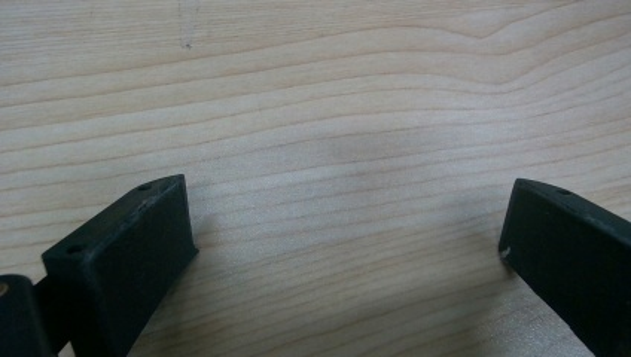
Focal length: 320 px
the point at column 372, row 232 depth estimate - 3.9 inches
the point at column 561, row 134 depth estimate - 4.5 inches
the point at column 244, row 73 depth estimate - 4.9 inches
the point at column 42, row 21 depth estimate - 5.4 inches
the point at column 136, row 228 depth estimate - 2.5 inches
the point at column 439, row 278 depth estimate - 3.7 inches
